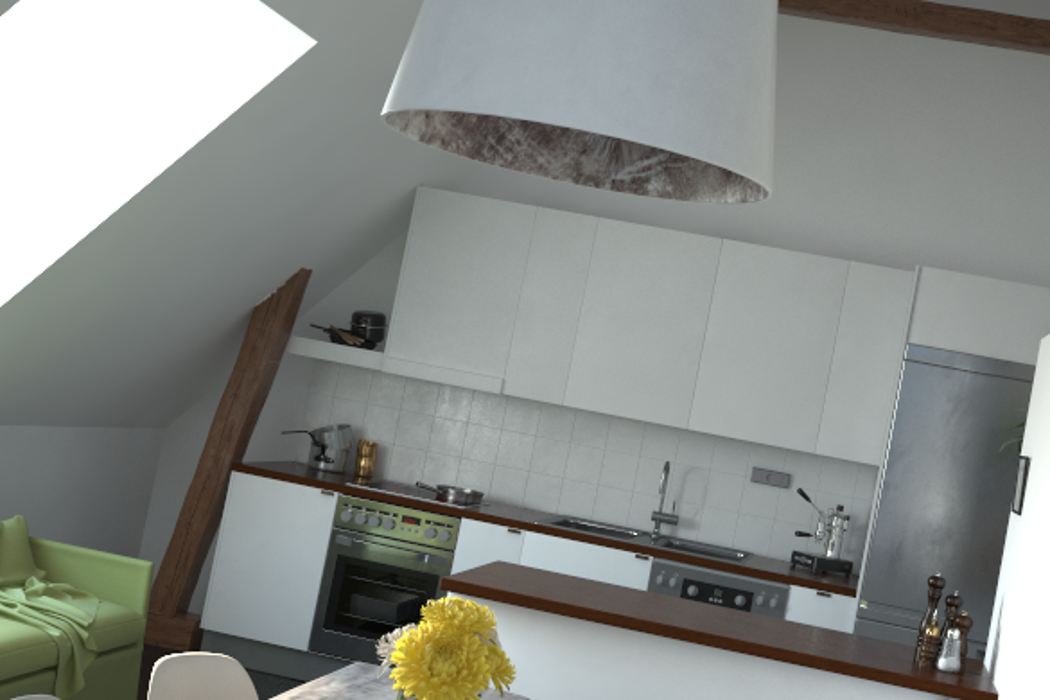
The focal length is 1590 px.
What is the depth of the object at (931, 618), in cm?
497.7
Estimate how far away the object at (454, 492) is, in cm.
761.8
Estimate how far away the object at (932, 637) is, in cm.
489.4
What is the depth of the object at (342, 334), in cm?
790.3
